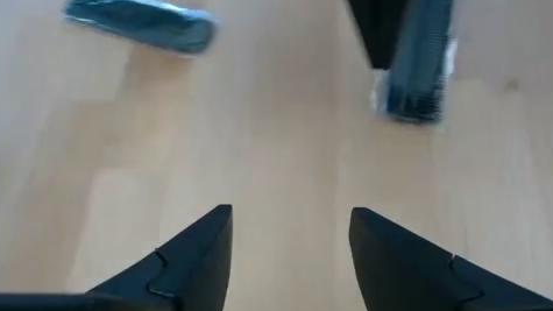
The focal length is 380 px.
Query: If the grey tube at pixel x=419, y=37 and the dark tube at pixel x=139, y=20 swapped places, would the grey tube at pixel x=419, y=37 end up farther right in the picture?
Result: No.
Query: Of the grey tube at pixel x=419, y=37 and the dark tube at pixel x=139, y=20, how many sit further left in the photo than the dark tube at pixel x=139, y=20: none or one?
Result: None.
